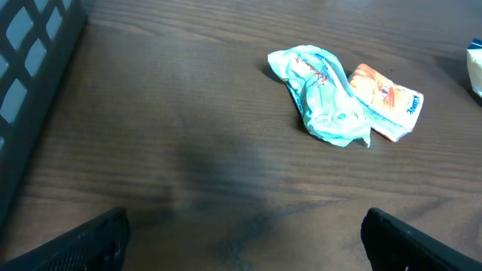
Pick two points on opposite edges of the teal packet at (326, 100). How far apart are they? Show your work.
Real size ≈ 10.2 cm
Edge pixels: (295, 47), (350, 142)
Size in pixels = √((350 - 295)² + (142 - 47)²) = 110 px
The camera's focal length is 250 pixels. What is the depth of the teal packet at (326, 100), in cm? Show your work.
Depth = focal length × real size / size in pixels = 250 × 10.2 / 110 = 23.2 cm
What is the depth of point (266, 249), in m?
0.174
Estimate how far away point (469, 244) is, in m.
0.205
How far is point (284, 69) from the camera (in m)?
0.232
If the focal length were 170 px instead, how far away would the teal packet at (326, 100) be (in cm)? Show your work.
Depth = focal length × real size / size in pixels = 170 × 10.2 / 110 = 15.8 cm
